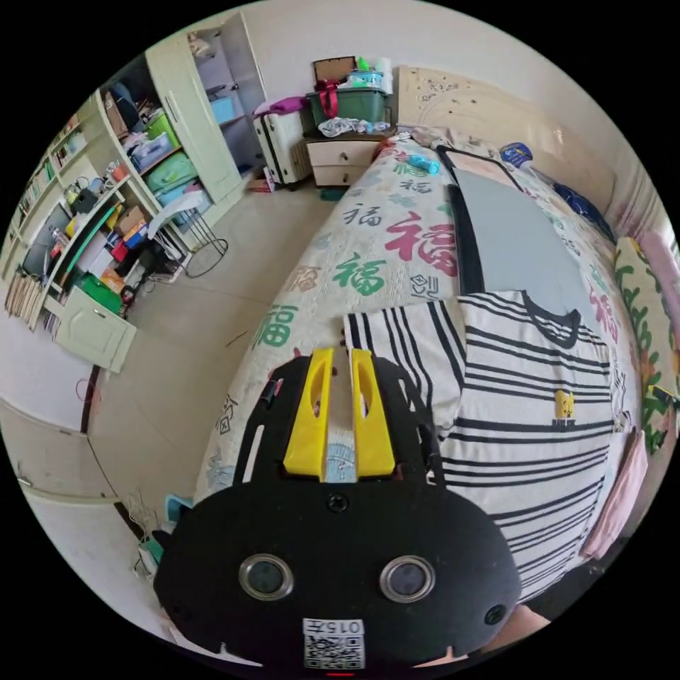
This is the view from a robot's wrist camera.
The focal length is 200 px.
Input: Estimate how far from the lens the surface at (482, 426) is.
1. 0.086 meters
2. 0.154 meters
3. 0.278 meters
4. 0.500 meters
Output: 3
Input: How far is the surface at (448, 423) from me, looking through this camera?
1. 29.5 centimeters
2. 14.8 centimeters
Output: 1
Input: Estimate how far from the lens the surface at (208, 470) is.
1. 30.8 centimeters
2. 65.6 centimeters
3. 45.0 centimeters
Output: 1
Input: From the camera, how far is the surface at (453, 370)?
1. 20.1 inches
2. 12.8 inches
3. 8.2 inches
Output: 2
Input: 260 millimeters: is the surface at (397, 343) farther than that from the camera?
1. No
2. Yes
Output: 2
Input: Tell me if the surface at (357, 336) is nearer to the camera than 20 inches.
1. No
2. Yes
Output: 2
